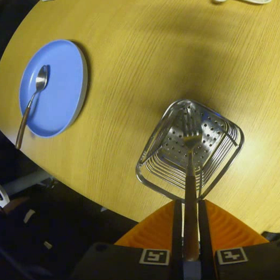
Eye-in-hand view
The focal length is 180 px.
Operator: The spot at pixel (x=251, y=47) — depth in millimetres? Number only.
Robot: 187
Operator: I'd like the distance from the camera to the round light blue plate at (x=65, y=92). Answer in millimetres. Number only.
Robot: 310
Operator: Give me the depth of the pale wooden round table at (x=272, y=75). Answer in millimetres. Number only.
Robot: 184
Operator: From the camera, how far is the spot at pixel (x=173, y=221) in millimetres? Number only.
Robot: 103
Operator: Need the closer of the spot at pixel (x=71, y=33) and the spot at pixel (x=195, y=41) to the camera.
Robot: spot at pixel (x=195, y=41)
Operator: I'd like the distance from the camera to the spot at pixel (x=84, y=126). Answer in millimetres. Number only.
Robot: 319
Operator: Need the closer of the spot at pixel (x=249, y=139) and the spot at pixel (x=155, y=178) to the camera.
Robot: spot at pixel (x=249, y=139)
